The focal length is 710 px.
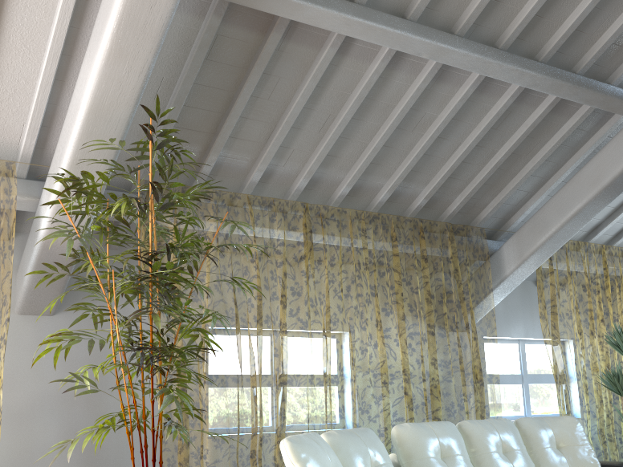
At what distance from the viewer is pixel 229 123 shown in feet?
16.8

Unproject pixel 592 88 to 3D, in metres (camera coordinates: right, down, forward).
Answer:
(2.20, -1.13, 5.64)

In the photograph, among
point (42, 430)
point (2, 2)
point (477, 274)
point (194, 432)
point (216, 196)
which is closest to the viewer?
point (2, 2)

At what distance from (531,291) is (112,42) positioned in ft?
20.3

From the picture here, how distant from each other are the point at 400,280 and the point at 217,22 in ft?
38.5

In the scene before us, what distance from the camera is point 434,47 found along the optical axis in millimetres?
4825

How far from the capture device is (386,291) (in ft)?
37.0

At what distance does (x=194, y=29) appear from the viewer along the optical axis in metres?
4.52

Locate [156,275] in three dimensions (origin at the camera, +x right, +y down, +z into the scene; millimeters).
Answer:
(-775, 212, 3558)

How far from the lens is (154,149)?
13.8 ft

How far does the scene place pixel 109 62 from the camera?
3.85 metres

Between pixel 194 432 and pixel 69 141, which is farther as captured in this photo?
pixel 194 432

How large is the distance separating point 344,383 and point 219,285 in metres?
2.46

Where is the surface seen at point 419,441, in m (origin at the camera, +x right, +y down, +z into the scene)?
(0.57, 1.09, 3.72)

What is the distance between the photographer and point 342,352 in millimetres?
10614

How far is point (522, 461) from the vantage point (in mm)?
4006

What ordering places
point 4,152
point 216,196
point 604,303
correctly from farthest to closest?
point 604,303
point 216,196
point 4,152

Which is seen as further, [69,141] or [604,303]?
[604,303]

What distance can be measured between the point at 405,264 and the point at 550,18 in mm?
5718

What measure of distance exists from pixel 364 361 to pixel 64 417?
6028 millimetres

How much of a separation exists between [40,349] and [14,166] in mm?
6450

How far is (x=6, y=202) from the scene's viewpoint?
10.8 metres

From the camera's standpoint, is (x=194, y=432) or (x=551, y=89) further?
(x=194, y=432)
